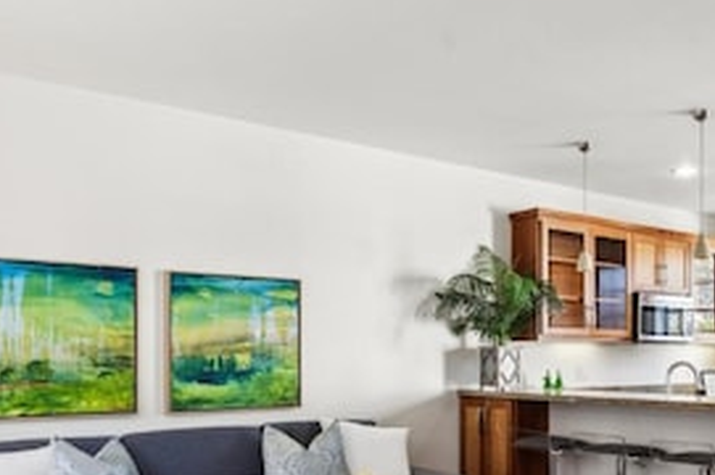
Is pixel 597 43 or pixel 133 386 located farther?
pixel 133 386

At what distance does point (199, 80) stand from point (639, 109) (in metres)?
2.26

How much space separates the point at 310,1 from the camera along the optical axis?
352cm

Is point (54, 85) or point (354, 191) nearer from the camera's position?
point (54, 85)

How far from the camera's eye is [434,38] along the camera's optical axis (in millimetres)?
3807

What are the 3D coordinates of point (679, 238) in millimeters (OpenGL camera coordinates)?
(2771, 4, -7171)

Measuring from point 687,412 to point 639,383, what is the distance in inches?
123

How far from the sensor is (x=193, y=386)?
4881 mm

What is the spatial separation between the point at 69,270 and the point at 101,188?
1.51 feet

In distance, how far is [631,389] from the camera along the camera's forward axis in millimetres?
7009

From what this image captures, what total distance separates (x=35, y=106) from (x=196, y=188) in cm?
85

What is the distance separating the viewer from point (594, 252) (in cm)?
660

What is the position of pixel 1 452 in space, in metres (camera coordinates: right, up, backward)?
(-1.54, -0.97, -4.08)

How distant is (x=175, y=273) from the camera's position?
4922 mm

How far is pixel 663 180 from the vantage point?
6403 millimetres

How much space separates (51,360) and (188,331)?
0.69m

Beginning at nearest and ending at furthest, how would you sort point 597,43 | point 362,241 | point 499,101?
point 597,43 → point 499,101 → point 362,241

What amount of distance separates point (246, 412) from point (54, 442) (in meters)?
1.18

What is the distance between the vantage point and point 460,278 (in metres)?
5.91

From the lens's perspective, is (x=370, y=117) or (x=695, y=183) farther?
(x=695, y=183)

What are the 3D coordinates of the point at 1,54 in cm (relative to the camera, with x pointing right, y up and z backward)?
(-152, 78, -434)

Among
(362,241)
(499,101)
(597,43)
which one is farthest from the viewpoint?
(362,241)

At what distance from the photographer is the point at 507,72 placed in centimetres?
417
